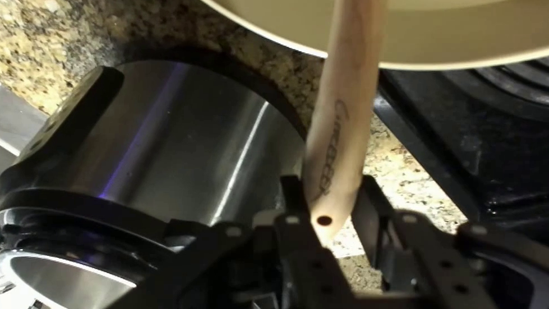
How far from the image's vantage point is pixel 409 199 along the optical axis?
0.458 meters

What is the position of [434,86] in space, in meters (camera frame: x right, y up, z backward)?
(0.104, 0.044, -0.274)

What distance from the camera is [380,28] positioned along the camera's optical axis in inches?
6.13

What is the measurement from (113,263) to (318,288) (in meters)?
0.192

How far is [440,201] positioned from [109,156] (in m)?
0.340

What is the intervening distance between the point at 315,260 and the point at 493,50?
13.2 cm

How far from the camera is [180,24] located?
35.7 cm

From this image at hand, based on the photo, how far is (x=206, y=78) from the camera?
0.325 meters

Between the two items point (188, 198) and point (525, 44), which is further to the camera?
point (188, 198)

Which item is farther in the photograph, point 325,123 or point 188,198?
point 188,198

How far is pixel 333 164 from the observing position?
149 millimetres

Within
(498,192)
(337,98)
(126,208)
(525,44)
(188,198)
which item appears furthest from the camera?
(498,192)

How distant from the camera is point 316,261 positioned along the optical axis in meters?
0.099

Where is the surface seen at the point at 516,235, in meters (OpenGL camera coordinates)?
(0.070, -0.024, -0.123)

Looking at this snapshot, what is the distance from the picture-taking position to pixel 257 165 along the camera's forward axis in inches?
12.51

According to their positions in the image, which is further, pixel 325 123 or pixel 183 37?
pixel 183 37

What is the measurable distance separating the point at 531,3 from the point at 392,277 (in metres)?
0.135

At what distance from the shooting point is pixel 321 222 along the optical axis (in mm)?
155

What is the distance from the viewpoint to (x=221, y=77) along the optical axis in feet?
1.080

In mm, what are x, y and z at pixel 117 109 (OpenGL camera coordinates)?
(-118, 34, -304)

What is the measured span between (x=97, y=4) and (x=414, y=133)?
291 millimetres

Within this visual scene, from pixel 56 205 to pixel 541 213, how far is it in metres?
0.347

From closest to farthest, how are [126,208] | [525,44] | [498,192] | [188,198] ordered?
[525,44] < [126,208] < [188,198] < [498,192]
